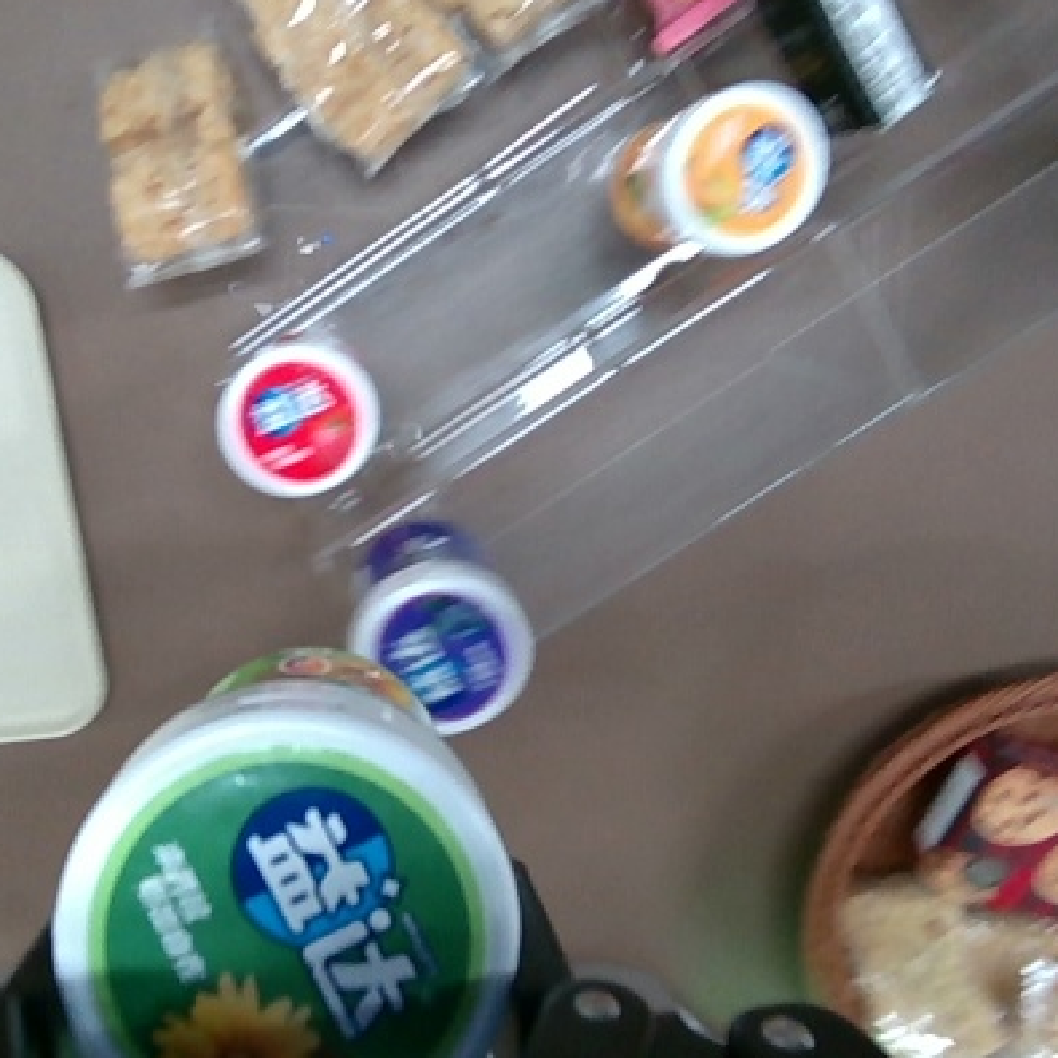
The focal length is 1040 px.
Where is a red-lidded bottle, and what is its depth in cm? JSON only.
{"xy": [298, 421], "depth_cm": 36.9}
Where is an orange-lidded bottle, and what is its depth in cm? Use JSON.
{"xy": [735, 172], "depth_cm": 34.9}
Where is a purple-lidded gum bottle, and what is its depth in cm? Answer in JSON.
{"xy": [437, 641], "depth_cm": 32.7}
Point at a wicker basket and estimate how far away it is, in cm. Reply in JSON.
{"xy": [871, 828], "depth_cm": 55.9}
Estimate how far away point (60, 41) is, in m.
0.49
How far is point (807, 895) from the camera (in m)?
0.58
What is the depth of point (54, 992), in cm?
11.5
